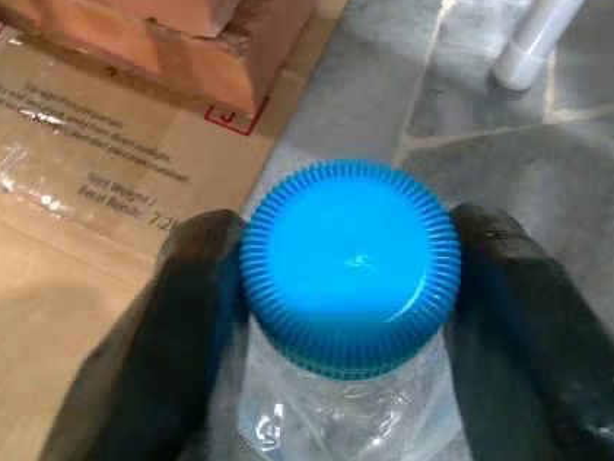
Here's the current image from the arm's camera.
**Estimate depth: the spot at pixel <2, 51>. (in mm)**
The depth is 343 millimetres.

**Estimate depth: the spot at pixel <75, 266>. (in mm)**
The depth is 298 millimetres.

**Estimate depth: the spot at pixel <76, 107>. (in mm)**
The depth is 331 millimetres.

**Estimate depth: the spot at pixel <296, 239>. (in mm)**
The depth is 82 millimetres.

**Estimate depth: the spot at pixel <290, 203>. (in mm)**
The depth is 85 millimetres.

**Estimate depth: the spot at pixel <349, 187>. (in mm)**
The depth is 86 millimetres.

